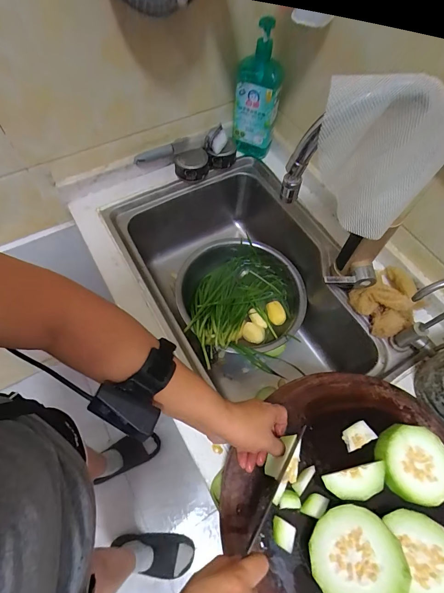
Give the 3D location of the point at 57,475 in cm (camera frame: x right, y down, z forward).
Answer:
(-17.3, 18.8, 33.1)

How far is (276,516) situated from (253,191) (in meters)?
0.741

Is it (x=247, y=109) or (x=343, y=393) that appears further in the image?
(x=247, y=109)

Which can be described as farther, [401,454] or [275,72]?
[275,72]

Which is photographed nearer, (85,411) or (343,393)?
(343,393)

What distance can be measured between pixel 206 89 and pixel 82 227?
478 mm

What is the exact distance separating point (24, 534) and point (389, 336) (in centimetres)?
62.1

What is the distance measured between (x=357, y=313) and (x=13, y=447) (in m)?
0.593

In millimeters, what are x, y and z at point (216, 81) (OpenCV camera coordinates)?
(-14, -572, 841)

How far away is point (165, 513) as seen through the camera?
112.0cm

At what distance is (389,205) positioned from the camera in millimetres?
433

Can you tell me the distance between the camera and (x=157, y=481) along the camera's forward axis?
3.900 ft

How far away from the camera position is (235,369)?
31.05 inches

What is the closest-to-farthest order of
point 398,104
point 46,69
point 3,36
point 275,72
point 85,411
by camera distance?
point 398,104, point 3,36, point 46,69, point 275,72, point 85,411

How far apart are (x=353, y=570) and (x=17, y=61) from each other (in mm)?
772

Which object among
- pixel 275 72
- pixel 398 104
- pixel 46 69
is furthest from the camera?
pixel 275 72

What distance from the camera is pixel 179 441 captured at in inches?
48.66

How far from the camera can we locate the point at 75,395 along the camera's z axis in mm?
1122

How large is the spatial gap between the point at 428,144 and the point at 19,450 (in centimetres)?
55.2

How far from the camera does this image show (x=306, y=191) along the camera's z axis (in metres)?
0.787

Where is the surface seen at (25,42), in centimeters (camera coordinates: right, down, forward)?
(-23.8, -30.8, 38.3)

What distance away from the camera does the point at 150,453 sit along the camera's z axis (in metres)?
1.166

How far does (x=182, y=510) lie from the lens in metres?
1.113
